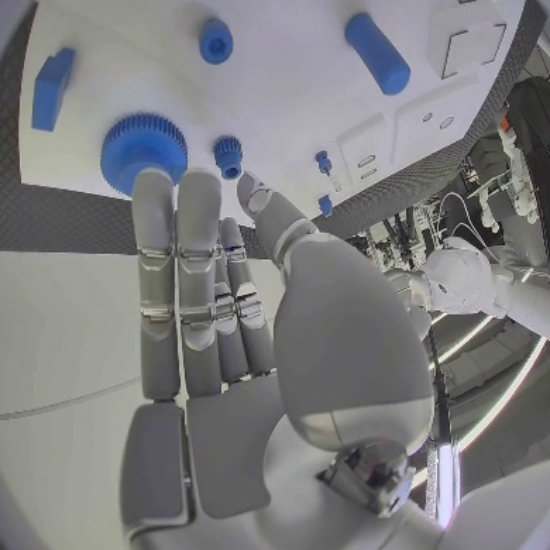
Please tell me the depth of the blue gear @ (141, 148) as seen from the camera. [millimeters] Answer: 89 mm
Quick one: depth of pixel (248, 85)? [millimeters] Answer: 92 mm
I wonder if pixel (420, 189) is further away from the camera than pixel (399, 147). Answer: Yes
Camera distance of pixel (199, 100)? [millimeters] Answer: 91 mm
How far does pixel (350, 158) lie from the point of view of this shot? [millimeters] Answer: 193 mm
